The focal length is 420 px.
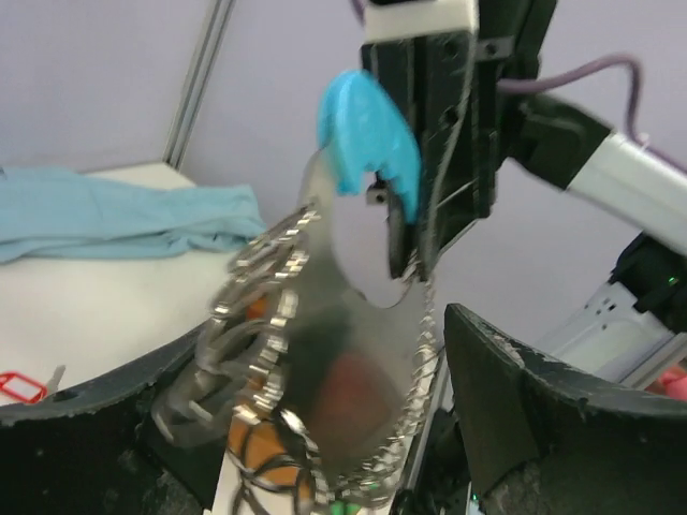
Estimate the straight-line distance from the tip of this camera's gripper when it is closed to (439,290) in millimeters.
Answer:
718

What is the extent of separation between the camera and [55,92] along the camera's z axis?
62.6 cm

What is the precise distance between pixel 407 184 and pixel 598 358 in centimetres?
39.6

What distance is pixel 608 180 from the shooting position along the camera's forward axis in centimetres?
32.5

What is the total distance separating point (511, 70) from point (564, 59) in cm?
48.3

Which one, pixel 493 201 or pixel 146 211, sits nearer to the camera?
pixel 493 201

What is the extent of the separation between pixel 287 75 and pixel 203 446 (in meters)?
0.815

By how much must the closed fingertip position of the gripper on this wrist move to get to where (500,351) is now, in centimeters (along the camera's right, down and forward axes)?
(3.7, 0.3, -5.3)

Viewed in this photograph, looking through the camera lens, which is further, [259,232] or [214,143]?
[214,143]

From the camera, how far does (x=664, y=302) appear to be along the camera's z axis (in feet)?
1.325

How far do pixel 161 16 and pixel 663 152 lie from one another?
2.801 feet

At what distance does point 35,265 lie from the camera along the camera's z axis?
526mm

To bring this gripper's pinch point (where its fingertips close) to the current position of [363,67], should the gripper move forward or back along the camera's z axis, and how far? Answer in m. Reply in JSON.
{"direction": "forward", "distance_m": 0.071}

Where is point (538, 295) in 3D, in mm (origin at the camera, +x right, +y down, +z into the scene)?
(352, 73, 779)

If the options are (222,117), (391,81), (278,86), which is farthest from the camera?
(222,117)

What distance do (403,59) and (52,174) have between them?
62.7 centimetres

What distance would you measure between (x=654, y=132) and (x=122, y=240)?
32.48 inches

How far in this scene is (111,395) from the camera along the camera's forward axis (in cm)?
7.3

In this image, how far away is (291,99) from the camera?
81.7 centimetres

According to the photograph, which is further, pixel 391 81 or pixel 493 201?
pixel 493 201

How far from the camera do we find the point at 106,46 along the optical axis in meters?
0.656

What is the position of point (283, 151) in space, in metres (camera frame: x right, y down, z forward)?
(-0.135, -0.215, 0.857)

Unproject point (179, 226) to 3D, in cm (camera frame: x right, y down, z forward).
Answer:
(-27.3, -4.8, 67.0)

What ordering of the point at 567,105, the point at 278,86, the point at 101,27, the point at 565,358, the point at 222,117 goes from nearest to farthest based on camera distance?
the point at 567,105 < the point at 565,358 < the point at 101,27 < the point at 278,86 < the point at 222,117

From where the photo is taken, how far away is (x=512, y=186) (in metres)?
0.735

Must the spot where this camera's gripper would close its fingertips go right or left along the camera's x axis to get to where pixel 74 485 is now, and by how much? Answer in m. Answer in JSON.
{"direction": "left", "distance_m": 0.035}

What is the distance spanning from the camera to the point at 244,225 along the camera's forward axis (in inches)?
29.07
